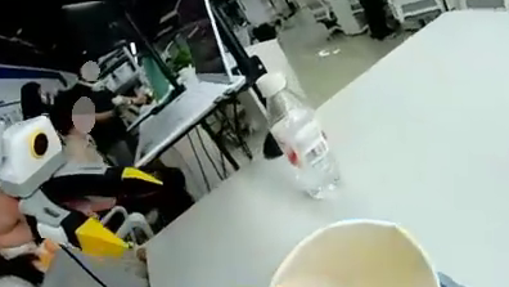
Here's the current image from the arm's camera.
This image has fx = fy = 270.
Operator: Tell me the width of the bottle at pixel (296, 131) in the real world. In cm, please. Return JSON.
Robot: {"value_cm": 5.1}
